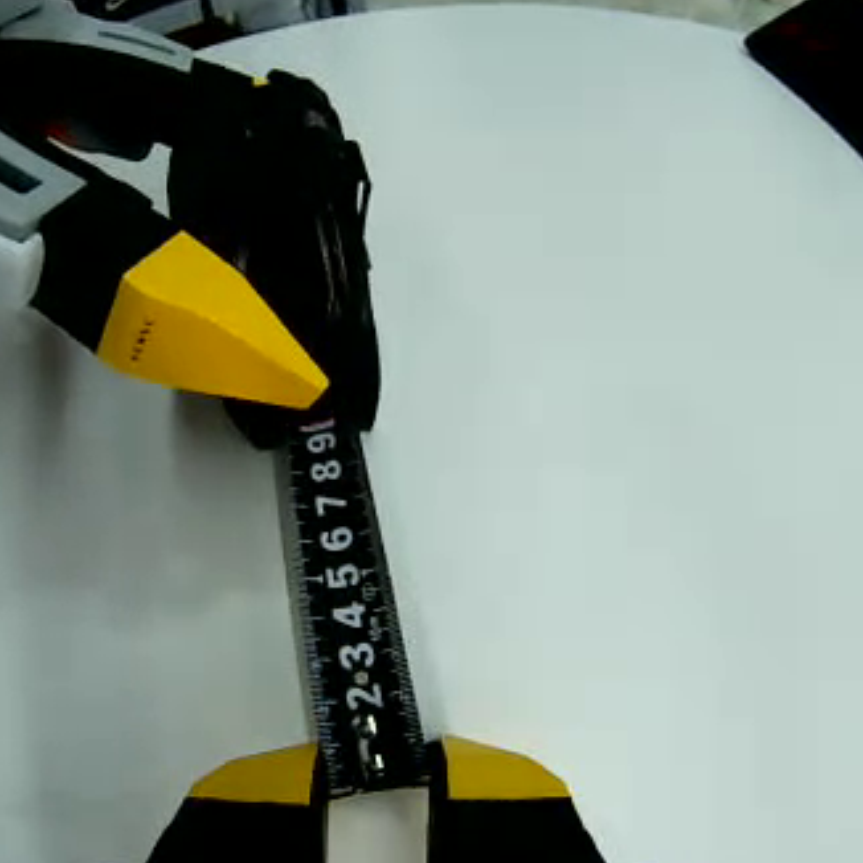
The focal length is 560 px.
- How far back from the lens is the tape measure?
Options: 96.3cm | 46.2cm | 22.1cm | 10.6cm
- 10.6cm
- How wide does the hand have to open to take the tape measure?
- 2.2cm
